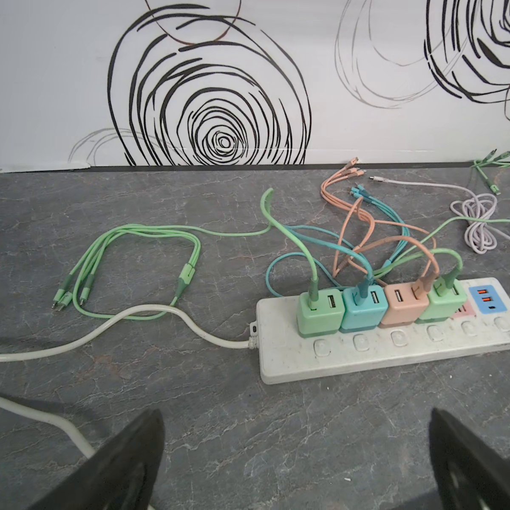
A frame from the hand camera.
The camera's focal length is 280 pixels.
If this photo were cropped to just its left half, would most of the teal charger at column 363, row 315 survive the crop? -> No
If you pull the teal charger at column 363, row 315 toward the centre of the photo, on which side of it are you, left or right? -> Left
